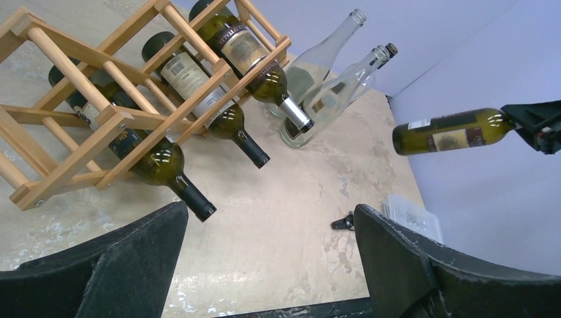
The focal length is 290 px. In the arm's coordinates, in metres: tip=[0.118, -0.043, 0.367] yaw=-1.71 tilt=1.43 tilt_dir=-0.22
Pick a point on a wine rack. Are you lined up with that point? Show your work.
Wine rack: at (24, 28)
Going straight down, the gripper lands at: (146, 293)
Offset right in the image ≈ -0.183 m
Offset up in the image ≈ 0.169 m
Image right, in the arm's axes = (cos(yaw), sin(yaw)) = (cos(-1.71), sin(-1.71)) = (-0.139, -0.990)
Image up, in the arm's axes = (-sin(yaw), cos(yaw)) = (0.990, -0.139)
Move = offset right × image right + offset up × image up = -0.183 × (-0.139, -0.990) + 0.169 × (0.990, -0.139) = (0.193, 0.158) m
Target = tip + move = (0.118, -0.043) + (0.193, 0.158) = (0.311, 0.115) m
Length of the move = √(0.193² + 0.158²) = 0.249 m
Lined up (within 0.02 m)? 0.249 ≥ 0.02, so no
